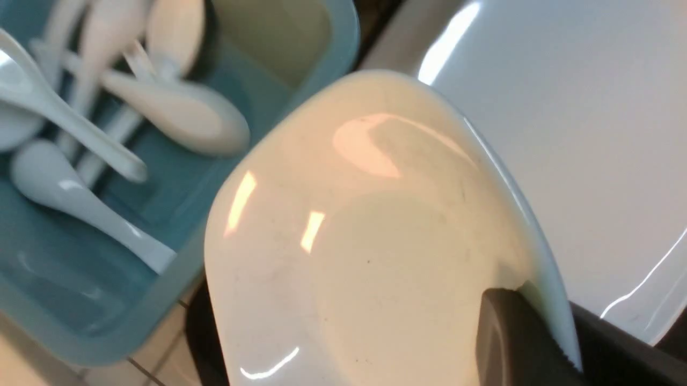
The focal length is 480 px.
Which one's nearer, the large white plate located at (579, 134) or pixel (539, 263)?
The closer one is pixel (539, 263).
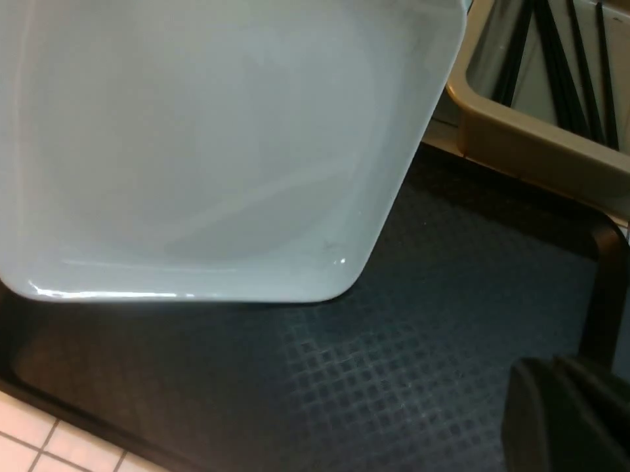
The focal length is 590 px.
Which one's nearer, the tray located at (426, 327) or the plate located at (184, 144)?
The closer one is the plate.
